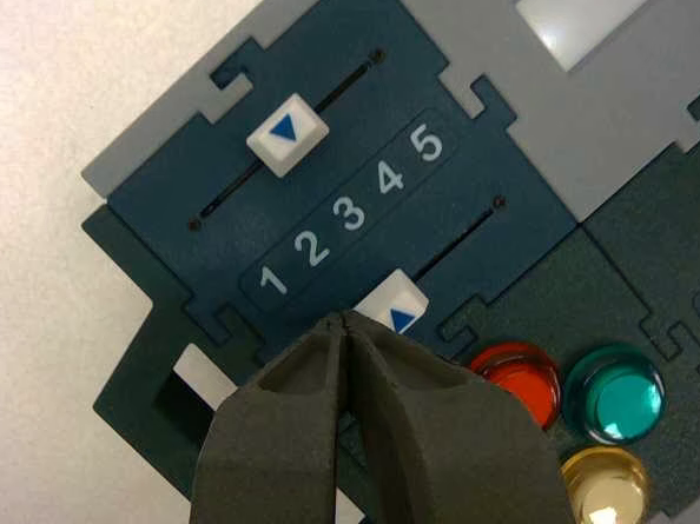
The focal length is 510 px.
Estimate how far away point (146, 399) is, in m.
0.154
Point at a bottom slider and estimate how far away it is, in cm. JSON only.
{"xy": [395, 305], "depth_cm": 14.2}
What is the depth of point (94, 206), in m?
0.232
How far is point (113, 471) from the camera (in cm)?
24.8
